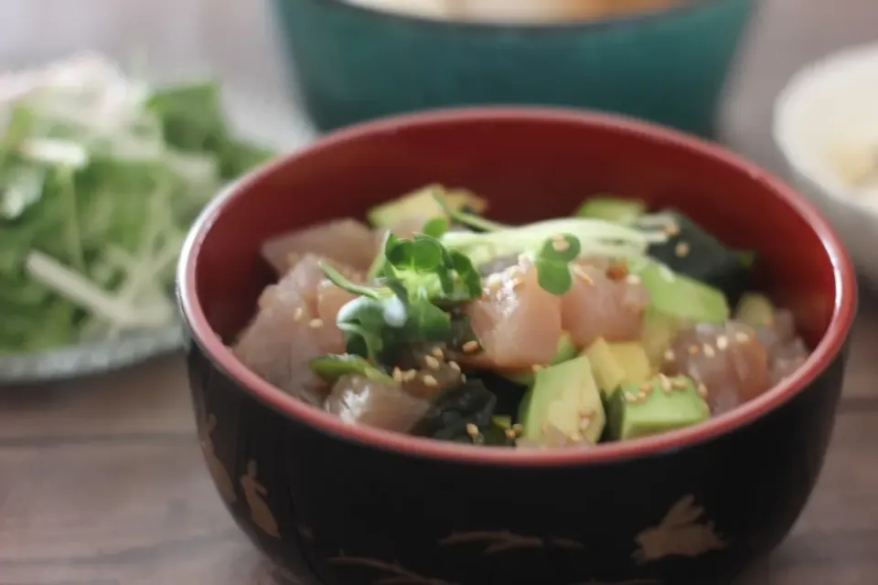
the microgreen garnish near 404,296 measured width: 2.5 cm
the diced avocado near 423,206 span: 2.5 cm
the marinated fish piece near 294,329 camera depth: 29.4 cm
